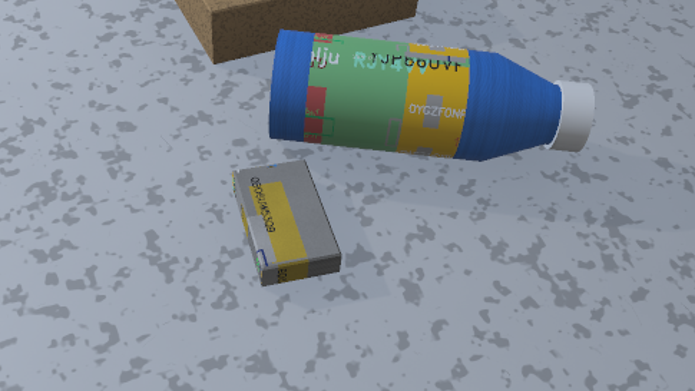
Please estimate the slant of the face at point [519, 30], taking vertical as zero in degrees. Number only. 90
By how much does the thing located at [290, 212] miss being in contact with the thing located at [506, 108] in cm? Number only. 1.0
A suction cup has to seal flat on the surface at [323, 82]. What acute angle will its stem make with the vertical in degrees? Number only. 43
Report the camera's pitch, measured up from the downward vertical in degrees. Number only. 43
